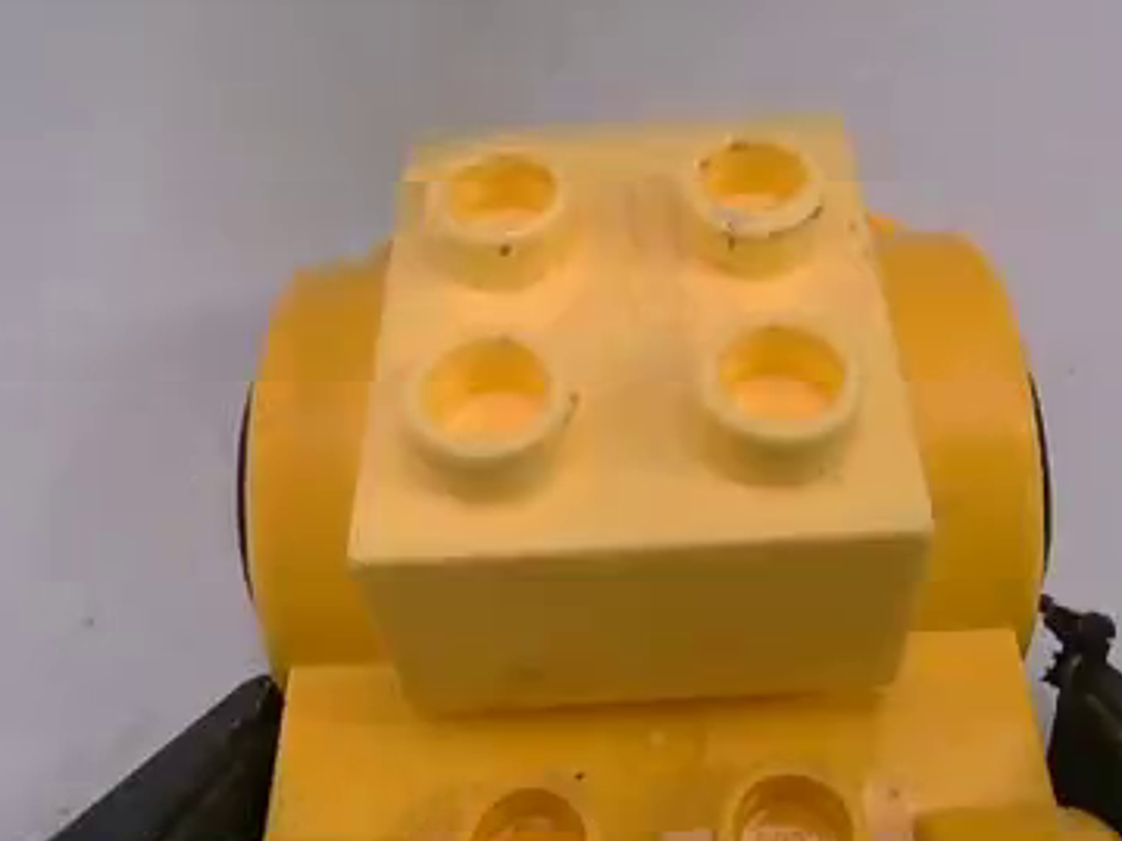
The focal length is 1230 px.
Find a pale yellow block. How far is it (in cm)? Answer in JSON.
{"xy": [639, 611], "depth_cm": 6.9}
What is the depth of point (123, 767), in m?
0.101
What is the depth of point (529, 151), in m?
0.081
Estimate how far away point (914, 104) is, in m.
0.145
